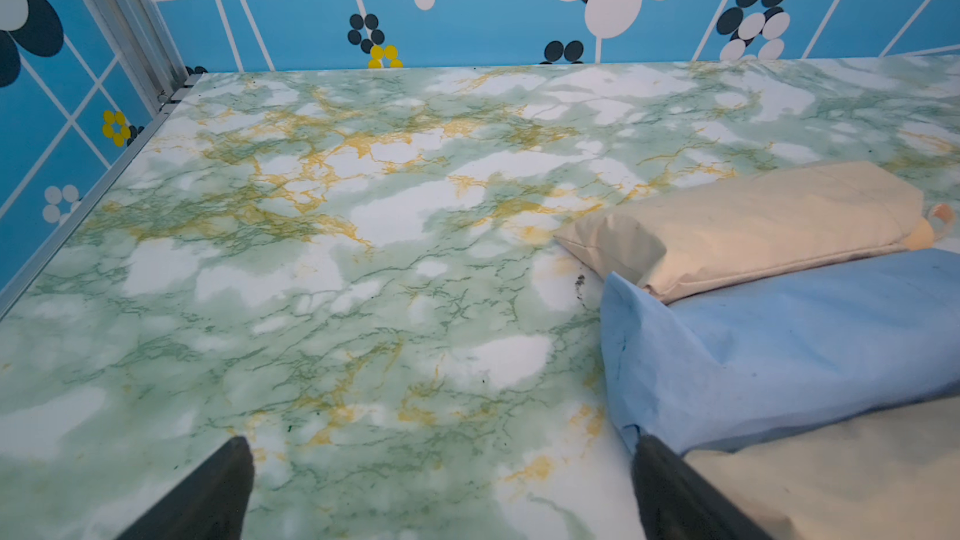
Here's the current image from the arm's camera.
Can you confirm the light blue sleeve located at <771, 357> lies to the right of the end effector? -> yes
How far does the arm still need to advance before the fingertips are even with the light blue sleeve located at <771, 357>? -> 1.7 in
